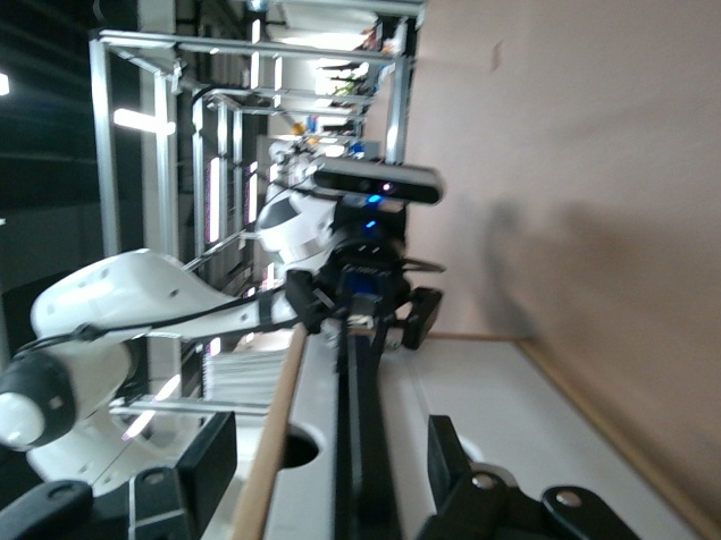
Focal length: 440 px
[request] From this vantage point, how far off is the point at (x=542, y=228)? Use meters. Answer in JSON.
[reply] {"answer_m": 0.380}
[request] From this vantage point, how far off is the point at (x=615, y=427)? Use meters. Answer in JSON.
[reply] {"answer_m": 0.262}
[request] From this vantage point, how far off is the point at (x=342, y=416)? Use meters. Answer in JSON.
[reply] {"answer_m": 0.230}
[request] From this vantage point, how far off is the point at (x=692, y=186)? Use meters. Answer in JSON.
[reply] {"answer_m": 0.218}
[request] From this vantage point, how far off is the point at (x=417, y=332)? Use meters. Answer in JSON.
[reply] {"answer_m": 0.312}
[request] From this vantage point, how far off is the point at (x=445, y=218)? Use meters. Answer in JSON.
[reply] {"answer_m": 0.736}
